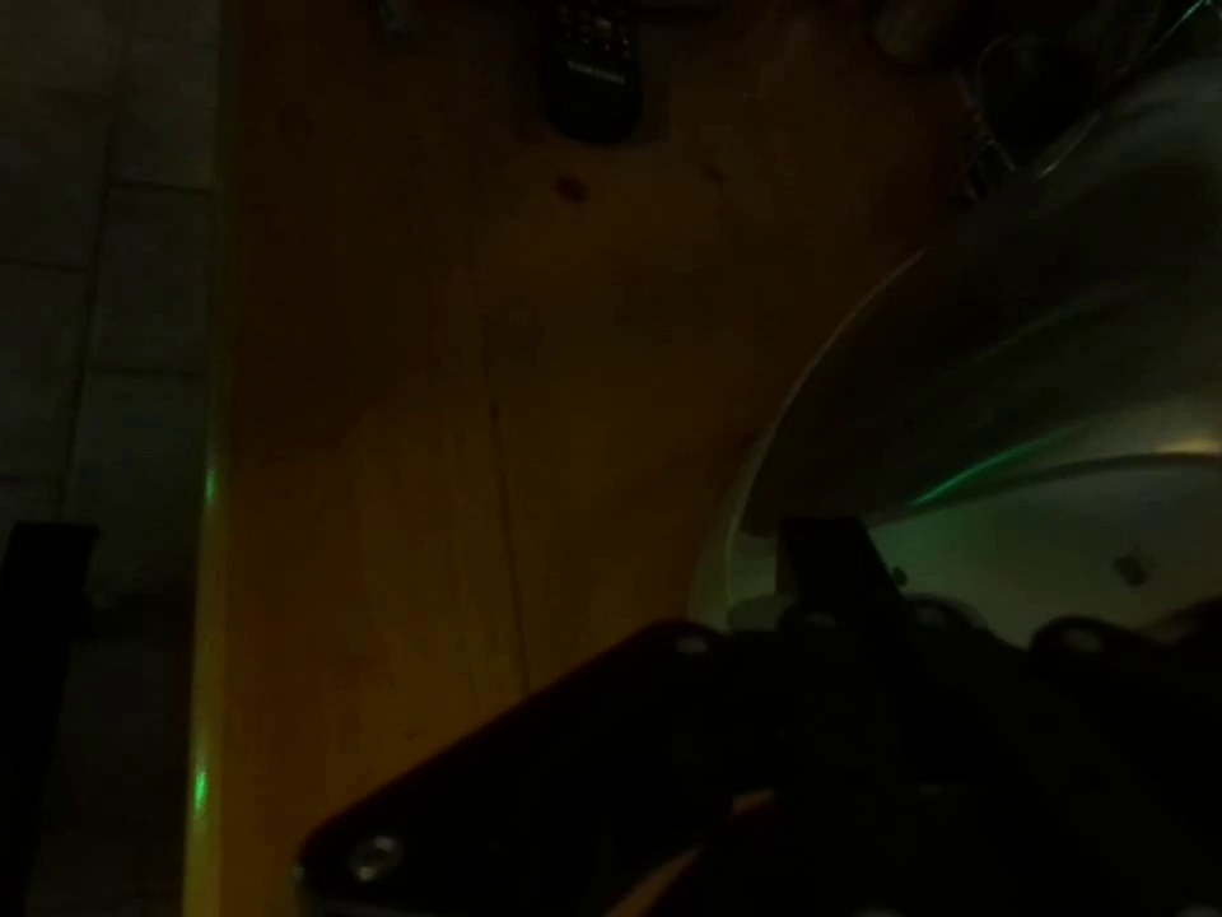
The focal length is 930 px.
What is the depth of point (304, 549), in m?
0.27
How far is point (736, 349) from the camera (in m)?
0.37
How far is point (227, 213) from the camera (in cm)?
31.4
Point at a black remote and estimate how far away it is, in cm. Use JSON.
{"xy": [592, 49], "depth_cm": 39.1}
